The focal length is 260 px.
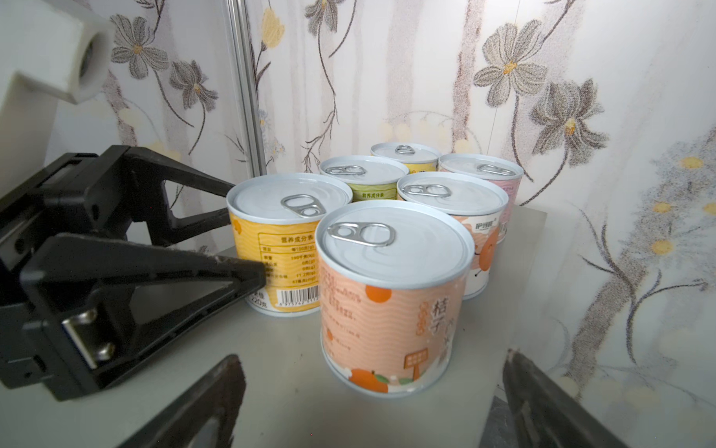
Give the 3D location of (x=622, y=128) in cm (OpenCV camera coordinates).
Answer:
(32.5, -11.0, 30.5)

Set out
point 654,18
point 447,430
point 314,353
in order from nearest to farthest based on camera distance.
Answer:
point 447,430 → point 314,353 → point 654,18

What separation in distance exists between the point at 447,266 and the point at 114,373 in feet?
0.508

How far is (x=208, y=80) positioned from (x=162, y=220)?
0.581m

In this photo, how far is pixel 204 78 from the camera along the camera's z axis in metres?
0.633

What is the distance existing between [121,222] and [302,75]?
51.7 cm

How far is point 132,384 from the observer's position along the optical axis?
0.131 m

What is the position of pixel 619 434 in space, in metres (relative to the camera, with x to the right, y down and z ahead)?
(0.417, 0.315, 0.406)

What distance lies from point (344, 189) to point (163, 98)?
0.618 meters

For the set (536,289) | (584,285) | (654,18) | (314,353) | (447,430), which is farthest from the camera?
(536,289)

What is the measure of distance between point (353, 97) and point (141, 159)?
0.430 m

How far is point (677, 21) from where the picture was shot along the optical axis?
253 millimetres

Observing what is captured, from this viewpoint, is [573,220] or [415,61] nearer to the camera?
[573,220]

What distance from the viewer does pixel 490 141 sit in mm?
403

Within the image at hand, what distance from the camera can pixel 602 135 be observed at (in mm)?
319

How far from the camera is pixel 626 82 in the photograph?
291 mm

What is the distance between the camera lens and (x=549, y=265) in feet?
1.322

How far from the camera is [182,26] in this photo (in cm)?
57.4

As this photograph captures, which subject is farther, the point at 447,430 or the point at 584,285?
the point at 584,285

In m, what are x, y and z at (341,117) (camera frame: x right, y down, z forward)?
(-0.033, -0.214, 0.567)

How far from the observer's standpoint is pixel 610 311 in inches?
14.54

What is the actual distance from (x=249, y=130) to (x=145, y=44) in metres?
0.246
